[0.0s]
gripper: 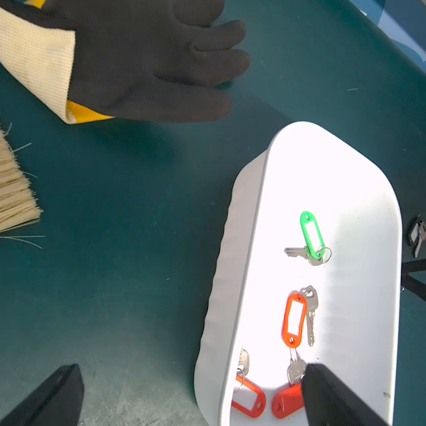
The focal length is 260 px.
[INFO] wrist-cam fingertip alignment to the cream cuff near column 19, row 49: Left by 10.5 cm, then up by 10.2 cm.
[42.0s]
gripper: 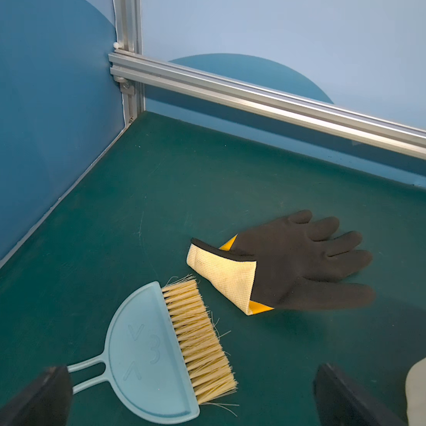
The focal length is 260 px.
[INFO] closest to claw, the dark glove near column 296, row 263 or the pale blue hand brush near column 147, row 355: The pale blue hand brush.
